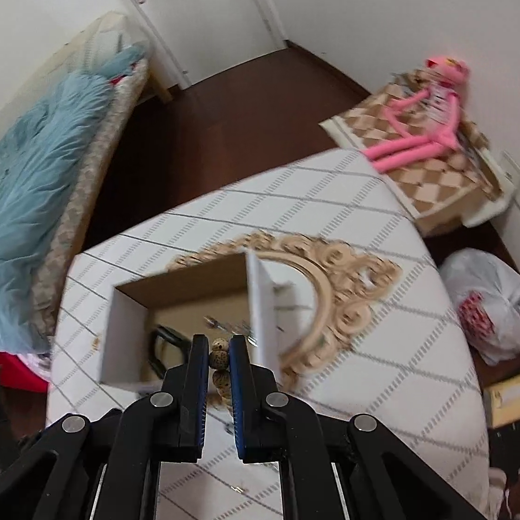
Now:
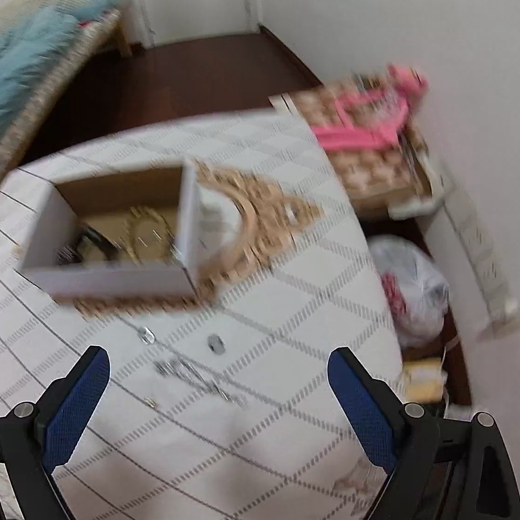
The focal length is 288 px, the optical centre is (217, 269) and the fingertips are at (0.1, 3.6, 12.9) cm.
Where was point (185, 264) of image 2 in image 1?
[265, 363]
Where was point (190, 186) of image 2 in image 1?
[256, 274]
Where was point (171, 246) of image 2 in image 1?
[247, 341]
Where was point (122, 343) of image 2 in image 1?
[210, 436]
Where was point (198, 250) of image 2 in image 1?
[277, 337]
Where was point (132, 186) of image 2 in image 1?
[197, 278]
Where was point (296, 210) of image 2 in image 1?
[371, 273]
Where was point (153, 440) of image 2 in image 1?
[241, 519]
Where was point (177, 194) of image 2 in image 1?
[245, 283]
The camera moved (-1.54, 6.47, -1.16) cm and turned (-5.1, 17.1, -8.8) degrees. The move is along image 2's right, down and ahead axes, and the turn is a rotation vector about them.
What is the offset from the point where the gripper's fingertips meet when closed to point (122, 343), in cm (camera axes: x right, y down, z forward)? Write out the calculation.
In image 1: (210, 436)
Lens distortion: too large to triangulate
Depth ≈ 26.8 cm
Right of the camera ≈ -9.5 cm
Down from the camera ≈ 7.3 cm
From the fingertips = (right, down, depth) - fingertips = (-9.5, 7.3, 26.8) - (0.1, 3.6, 12.9) = (-9.6, 3.7, 13.9) cm
Would the fingertips close on that exact spot? no
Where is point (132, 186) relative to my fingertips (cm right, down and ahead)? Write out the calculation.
In image 1: (197, 278)
Lens distortion: too large to triangulate
Depth ≈ 30.2 cm
Right of the camera ≈ -9.6 cm
Down from the camera ≈ -9.3 cm
From the fingertips = (right, down, depth) - fingertips = (-9.6, -9.3, 30.2) - (0.1, 3.6, 12.9) = (-9.7, -12.9, 17.3) cm
Would the fingertips close on that exact spot? no
